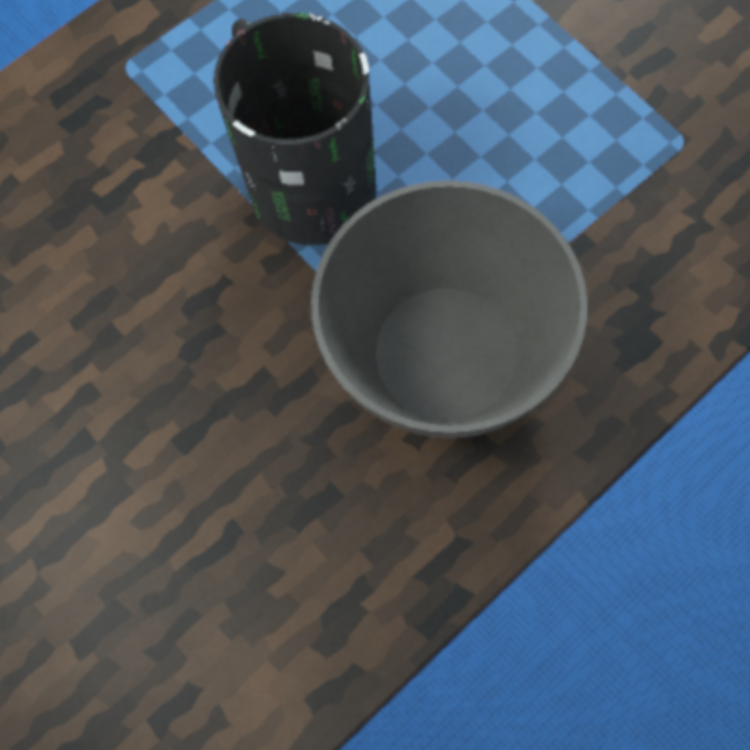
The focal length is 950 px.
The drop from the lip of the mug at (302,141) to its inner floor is 0.116m.
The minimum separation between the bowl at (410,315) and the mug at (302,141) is 0.032m.
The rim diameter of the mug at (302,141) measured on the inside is 0.089m.
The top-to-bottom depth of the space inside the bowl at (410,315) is 0.079m.
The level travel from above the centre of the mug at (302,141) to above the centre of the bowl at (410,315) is 0.163m.
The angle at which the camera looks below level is 68 deg.
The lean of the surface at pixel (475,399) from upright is 89 deg.
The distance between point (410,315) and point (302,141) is 0.144m.
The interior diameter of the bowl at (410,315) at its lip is 0.160m.
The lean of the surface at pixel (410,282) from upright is 31 deg.
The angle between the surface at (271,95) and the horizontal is 89 deg.
